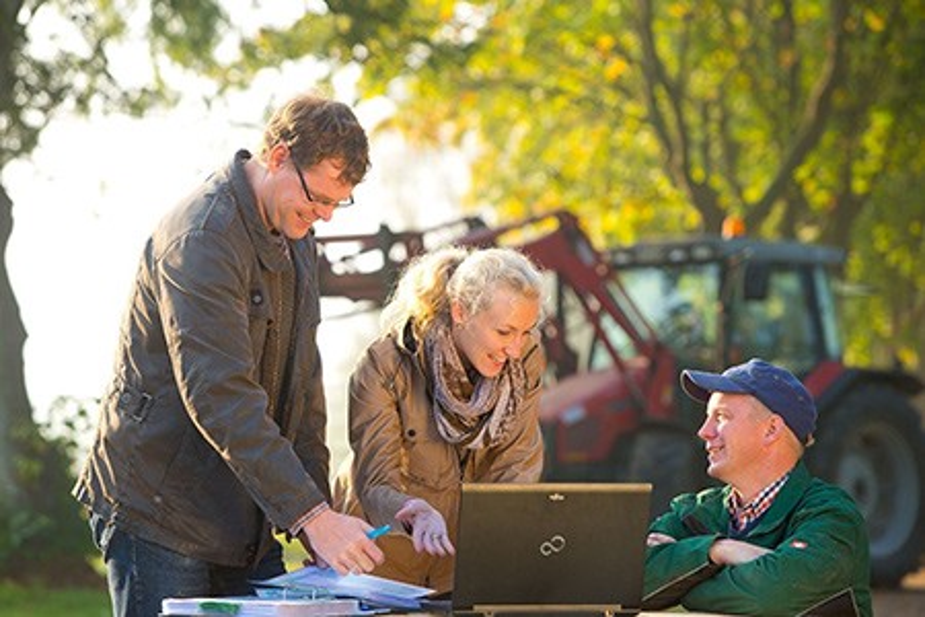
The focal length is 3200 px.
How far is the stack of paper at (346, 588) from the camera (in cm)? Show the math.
Opposite edges: (262, 581), (418, 607)
Physical size ≈ 30.8 cm
Apparent size = √((418 - 262)² + (607 - 581)²) = 158 px
Depth = focal length · physical size / apparent size = 3200 · 30.8 / 158 = 623.8 cm
